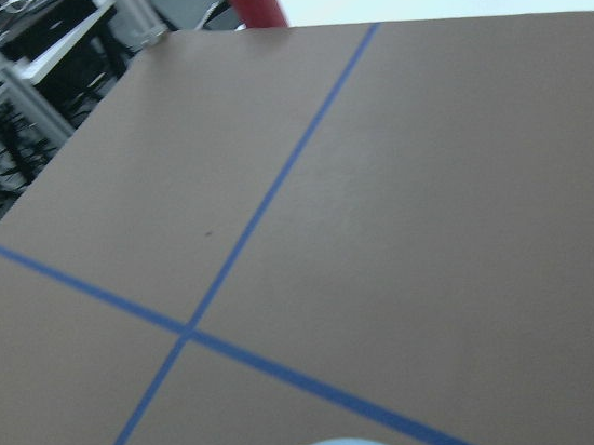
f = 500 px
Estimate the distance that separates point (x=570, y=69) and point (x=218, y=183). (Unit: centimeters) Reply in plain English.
Point (x=570, y=69) and point (x=218, y=183) sit about 35.4 centimeters from each other.
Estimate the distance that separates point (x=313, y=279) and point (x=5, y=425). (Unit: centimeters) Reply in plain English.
Point (x=313, y=279) and point (x=5, y=425) sit about 31.5 centimeters from each other.
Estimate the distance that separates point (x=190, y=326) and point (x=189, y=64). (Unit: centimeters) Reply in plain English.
Point (x=190, y=326) and point (x=189, y=64) sit about 41.8 centimeters from each other.
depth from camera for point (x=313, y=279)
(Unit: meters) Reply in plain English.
The distance between the lens and point (x=313, y=279) is 0.418 meters.
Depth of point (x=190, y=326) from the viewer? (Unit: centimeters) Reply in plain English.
Looking through the camera, point (x=190, y=326) is about 44.2 centimeters away.
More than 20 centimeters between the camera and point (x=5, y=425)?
Yes
